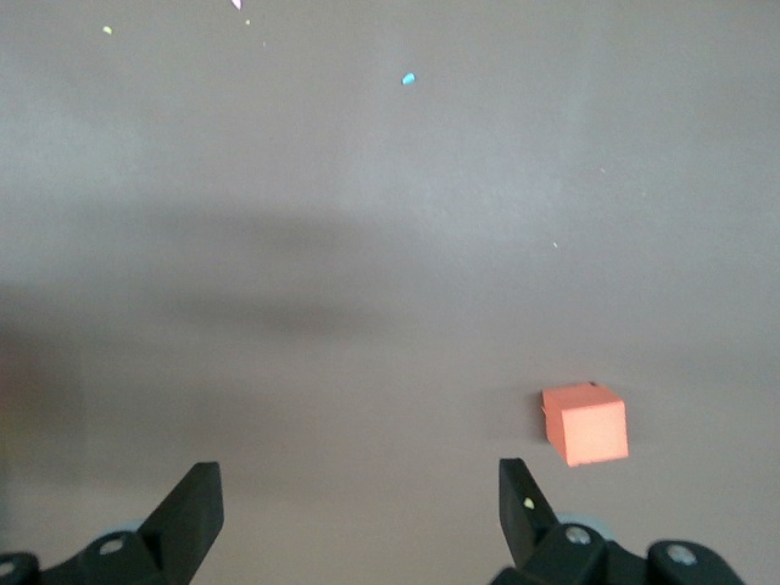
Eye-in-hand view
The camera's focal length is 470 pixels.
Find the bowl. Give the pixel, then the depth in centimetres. I can't tell, because I don't see any bowl.
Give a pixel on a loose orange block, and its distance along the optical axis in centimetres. (585, 424), 45.8cm
